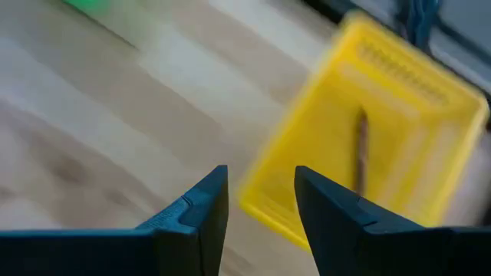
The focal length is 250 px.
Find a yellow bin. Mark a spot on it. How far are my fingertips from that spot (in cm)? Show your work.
Where the fingertips would meet: at (268, 179), depth ~ 10.9 cm
Yellow bin: at (368, 153), depth ~ 21.0 cm
Ahead = object depth - fingertip depth = 21.0 - 10.9 = 10.1 cm
Right of the fingertips ~ 9.4 cm
Down from the fingertips ~ -0.4 cm
Total distance = sqrt(ahead**2 + right**2 + down**2) = sqrt(10.1**2 + 9.4**2 + (-0.4)**2) = 13.8 cm
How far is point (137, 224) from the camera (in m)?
0.19
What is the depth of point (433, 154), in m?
0.18
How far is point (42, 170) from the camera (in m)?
0.19
